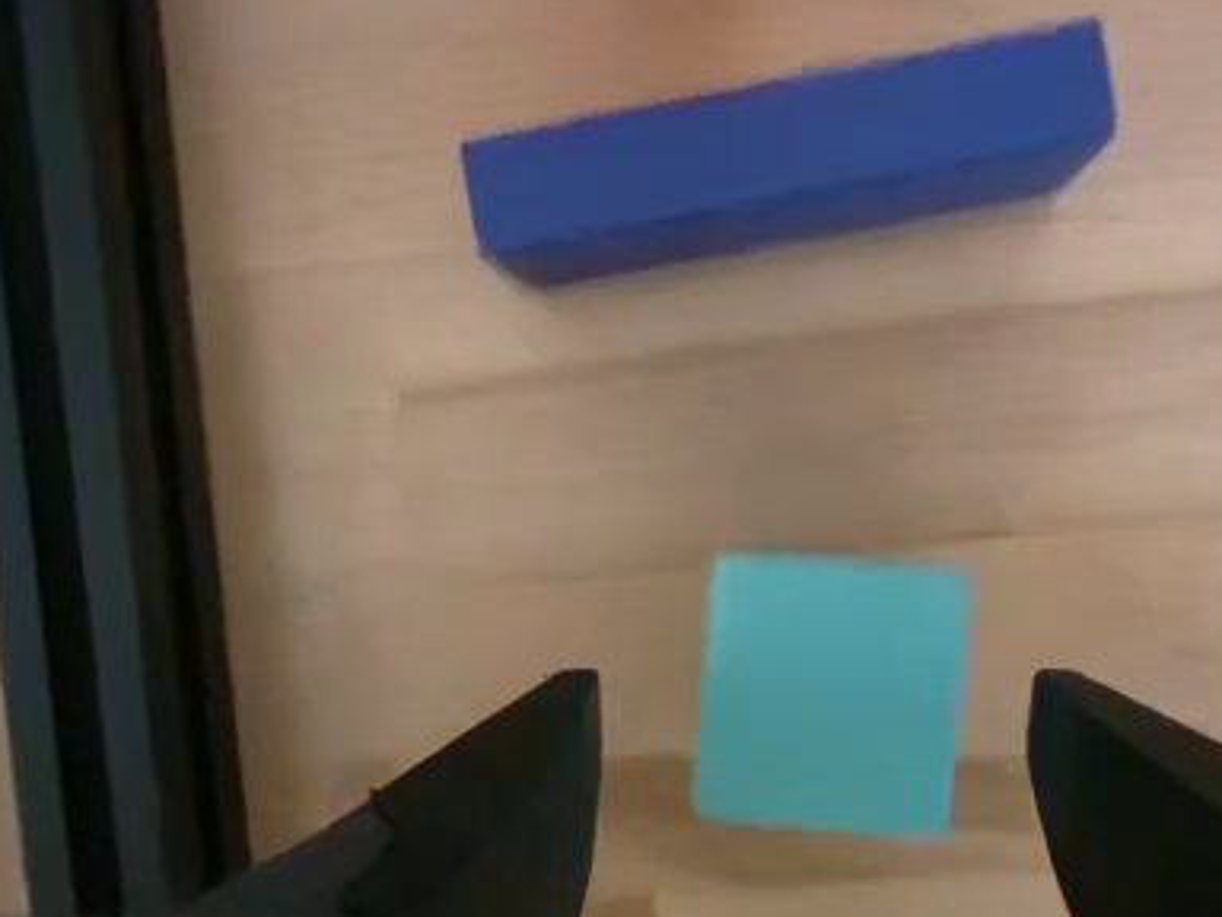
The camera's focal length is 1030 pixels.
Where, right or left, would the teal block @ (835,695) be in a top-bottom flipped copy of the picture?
right
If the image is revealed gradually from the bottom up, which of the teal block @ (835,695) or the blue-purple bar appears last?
the blue-purple bar
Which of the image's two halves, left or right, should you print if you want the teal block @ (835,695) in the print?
right
